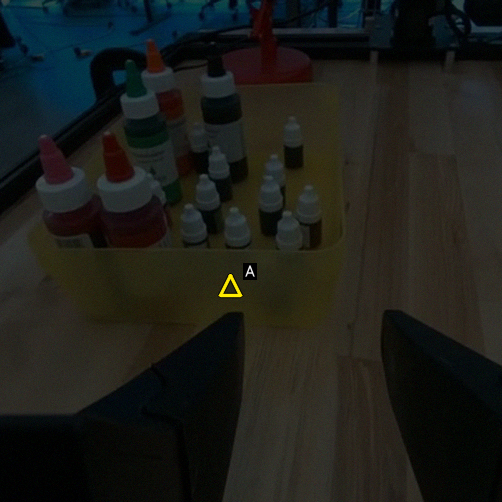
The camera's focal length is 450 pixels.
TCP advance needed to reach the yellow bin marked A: 14 centimetres.
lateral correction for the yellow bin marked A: 4 centimetres left.
